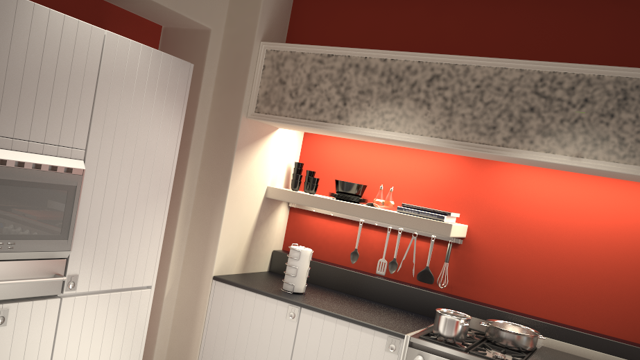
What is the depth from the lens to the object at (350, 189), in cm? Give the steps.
Opposite edges: (335, 186), (364, 191)
Real size across the view ≈ 20.5 cm
Apparent size = √((364 − 335)² + (191 − 186)²) = 29 px
Focal length ≈ 610 px
Distance from the camera = focal length × real size / apparent size = 610 × 20.5 / 29 = 431.2 cm
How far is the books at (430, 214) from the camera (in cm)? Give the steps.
Opposite edges: (396, 210), (456, 218)
Real size across the view ≈ 39.1 cm
Apparent size = √((456 − 396)² + (218 − 210)²) = 61 px
Distance from the camera = focal length × real size / apparent size = 610 × 39.1 / 61 = 391.0 cm
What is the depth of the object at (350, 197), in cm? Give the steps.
Opposite edges: (329, 195), (367, 200)
Real size across the view ≈ 27.1 cm
Apparent size = √((367 − 329)² + (200 − 195)²) = 38 px
Distance from the camera = focal length × real size / apparent size = 610 × 27.1 / 38 = 435.0 cm
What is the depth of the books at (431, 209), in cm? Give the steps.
Opposite edges: (402, 205), (459, 215)
Real size across the view ≈ 38.1 cm
Apparent size = √((459 − 402)² + (215 − 205)²) = 58 px
Distance from the camera = focal length × real size / apparent size = 610 × 38.1 / 58 = 400.7 cm
